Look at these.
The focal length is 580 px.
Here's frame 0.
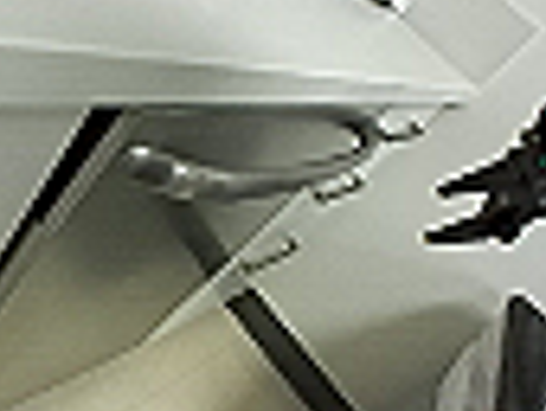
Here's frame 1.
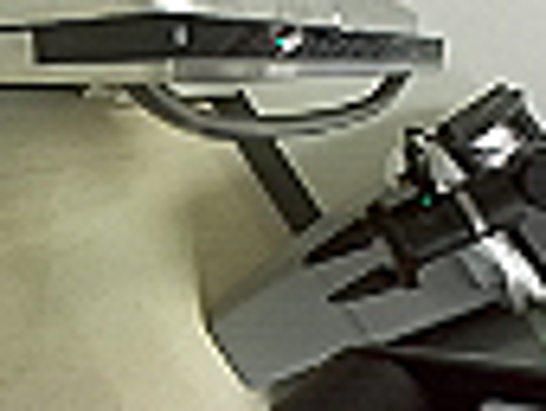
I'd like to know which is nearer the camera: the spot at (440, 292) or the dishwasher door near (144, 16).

The dishwasher door near (144, 16).

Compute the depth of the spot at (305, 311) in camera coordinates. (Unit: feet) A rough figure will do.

4 feet.

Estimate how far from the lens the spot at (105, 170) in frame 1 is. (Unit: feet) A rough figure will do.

4 feet.

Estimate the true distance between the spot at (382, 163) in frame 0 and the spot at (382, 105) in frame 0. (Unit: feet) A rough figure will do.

2 feet.

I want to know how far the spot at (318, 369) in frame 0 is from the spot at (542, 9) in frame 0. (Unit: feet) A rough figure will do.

3 feet.

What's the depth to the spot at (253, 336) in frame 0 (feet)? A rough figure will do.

6 feet.

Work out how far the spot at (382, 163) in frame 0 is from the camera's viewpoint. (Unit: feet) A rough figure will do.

5 feet.

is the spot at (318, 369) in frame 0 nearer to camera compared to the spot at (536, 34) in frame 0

No.

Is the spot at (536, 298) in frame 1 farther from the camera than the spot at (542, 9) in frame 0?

No.

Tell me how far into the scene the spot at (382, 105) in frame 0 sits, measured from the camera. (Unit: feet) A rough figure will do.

3 feet.

